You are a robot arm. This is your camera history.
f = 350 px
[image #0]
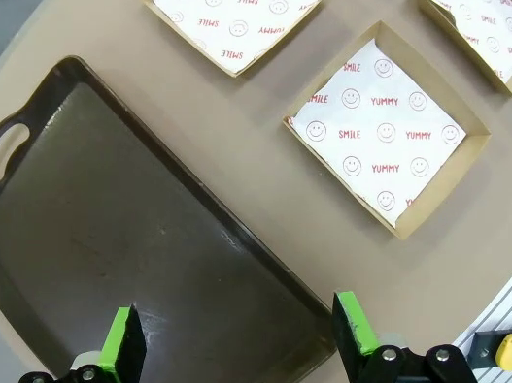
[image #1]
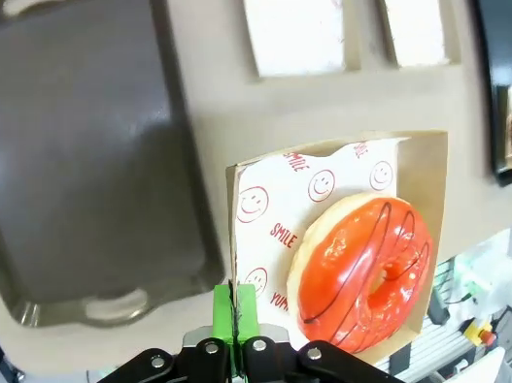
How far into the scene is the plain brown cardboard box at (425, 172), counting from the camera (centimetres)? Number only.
18.6
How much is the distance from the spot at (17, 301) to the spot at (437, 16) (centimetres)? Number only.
71.1
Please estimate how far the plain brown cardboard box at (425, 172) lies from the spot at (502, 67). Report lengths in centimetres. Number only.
49.9
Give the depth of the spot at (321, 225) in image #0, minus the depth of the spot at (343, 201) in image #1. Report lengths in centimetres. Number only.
14.1
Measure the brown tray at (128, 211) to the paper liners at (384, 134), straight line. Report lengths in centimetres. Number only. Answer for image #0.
25.1
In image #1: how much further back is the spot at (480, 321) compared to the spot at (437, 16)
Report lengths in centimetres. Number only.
37.1
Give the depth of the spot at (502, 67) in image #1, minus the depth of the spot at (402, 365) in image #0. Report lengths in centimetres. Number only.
39.4
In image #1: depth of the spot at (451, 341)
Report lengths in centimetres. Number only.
84.2
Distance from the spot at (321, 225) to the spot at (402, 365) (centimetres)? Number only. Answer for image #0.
22.1
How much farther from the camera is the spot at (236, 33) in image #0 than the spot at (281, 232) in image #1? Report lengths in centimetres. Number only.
15.1
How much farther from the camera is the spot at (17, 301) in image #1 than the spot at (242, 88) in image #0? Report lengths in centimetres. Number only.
4.7
